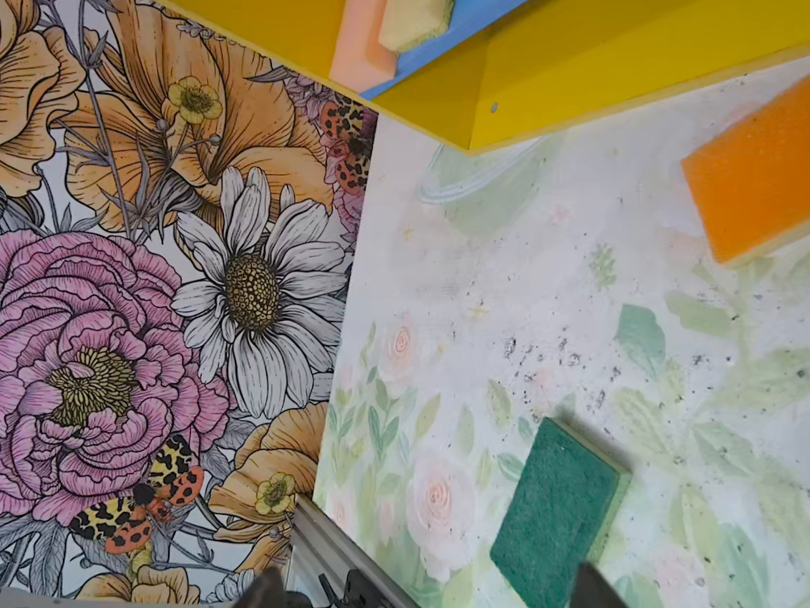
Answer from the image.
Prompt: What's the span of the green sponge near x=551, y=534 along its longest direction? I need it in cm. No need to be exact.
Response: 12 centimetres

Prompt: camera to the green sponge near x=551, y=534 distance pls
I need it in cm. No need to be exact.
Response: 33 centimetres

Prompt: Let me know whether the green sponge near x=551, y=534 exceeds 20 centimetres in width.
Response: no

